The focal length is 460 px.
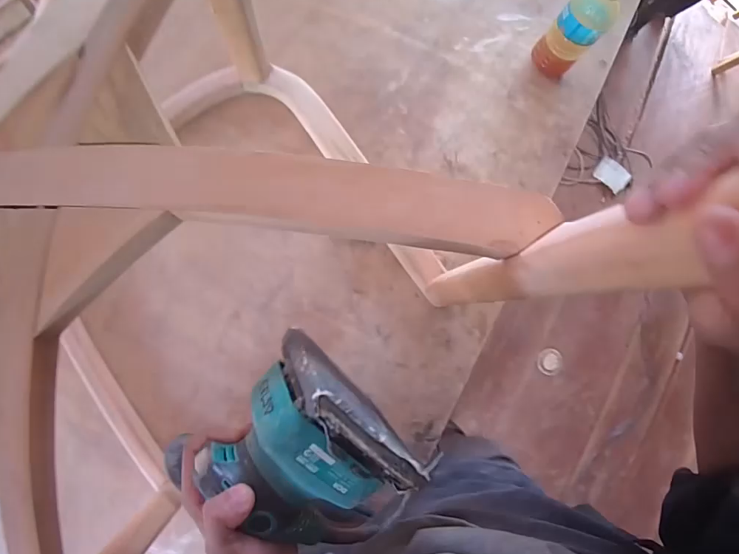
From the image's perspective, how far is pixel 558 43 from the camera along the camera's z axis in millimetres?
654

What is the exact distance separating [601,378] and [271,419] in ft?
4.88

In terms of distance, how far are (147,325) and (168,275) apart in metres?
0.09

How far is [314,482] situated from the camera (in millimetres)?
269

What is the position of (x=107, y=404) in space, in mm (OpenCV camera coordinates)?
(-426, 181, 613)

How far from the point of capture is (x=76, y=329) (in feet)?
2.05

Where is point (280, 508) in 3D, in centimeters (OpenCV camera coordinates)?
(-6.6, 15.2, 27.4)

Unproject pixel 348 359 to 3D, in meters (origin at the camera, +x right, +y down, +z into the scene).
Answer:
(-0.032, 0.123, 0.674)

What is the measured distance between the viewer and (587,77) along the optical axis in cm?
73.8

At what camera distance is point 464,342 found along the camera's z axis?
0.69 metres

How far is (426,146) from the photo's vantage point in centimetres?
72.4

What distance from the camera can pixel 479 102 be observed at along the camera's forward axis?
2.414ft

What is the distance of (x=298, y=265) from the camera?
2.285 feet

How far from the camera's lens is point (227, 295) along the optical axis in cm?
67.5
